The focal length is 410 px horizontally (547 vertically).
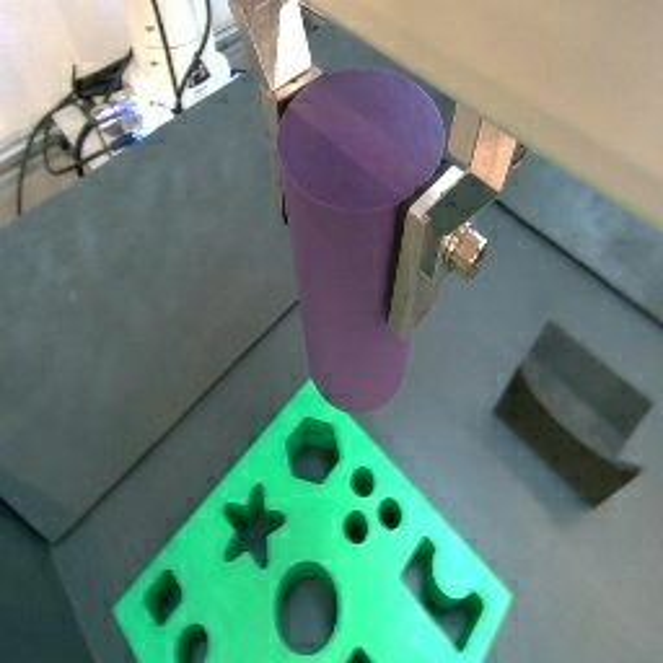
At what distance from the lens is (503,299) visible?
0.531 meters

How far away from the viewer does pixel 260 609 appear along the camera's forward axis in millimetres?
327

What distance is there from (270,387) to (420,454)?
0.585ft

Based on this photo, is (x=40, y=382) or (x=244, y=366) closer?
(x=40, y=382)

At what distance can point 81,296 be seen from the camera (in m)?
0.388

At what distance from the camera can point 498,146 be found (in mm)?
97

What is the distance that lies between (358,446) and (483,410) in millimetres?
165

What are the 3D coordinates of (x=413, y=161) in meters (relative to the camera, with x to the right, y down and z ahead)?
(0.025, -0.036, 0.114)

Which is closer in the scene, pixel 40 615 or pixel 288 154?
pixel 288 154

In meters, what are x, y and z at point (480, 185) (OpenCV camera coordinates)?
(0.040, -0.029, 0.104)

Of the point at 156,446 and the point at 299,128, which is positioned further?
the point at 156,446

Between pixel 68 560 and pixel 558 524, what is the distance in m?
0.484

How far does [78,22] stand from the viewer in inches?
27.42

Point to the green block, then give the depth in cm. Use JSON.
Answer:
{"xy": [317, 552], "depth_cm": 34.6}

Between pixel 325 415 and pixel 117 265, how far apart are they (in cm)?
23.6

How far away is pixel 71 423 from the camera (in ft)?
1.284

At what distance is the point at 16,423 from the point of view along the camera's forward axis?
36.7 cm

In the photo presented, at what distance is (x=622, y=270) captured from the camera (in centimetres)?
55.0
